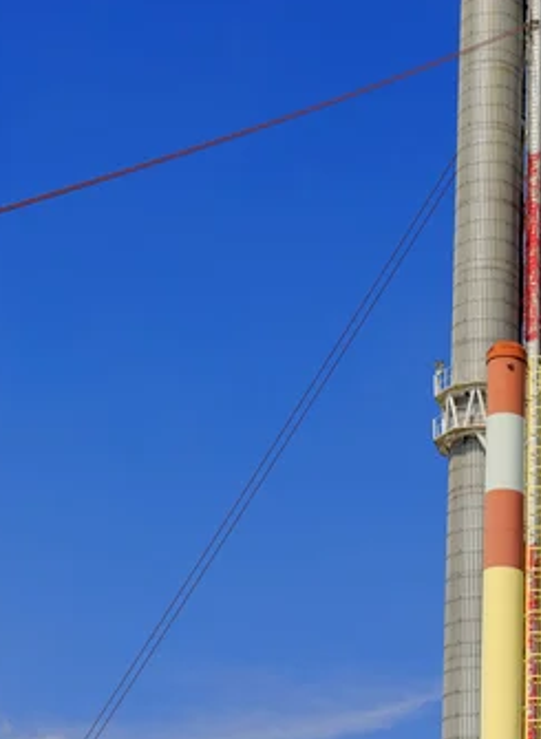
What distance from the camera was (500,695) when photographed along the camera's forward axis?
61143mm

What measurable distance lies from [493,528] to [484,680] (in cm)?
512

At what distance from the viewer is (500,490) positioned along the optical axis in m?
64.6

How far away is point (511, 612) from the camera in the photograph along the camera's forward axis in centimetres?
6249

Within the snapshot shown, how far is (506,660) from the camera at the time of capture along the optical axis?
61649 millimetres

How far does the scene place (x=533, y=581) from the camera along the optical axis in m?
72.7

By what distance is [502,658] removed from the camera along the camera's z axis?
6168cm

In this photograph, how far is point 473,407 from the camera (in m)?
79.7

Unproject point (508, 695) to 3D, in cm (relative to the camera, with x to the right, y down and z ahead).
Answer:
(749, 1026, 6114)

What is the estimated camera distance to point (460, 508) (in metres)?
79.6

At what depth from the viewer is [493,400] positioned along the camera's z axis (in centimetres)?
6633

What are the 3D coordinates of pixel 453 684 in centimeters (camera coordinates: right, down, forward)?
(728, 1255, 7738)

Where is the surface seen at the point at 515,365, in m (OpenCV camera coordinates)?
(8.39, -0.15, 66.42)
